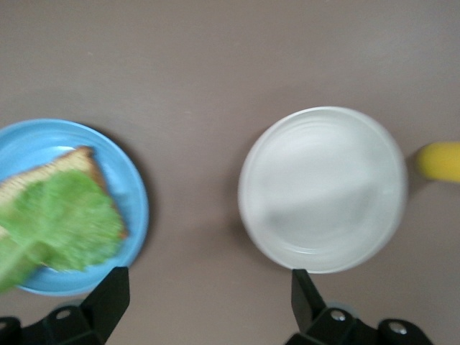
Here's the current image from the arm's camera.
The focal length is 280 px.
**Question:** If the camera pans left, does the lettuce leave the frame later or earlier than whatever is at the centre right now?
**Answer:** later

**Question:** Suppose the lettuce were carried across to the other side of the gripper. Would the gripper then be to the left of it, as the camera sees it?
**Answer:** yes

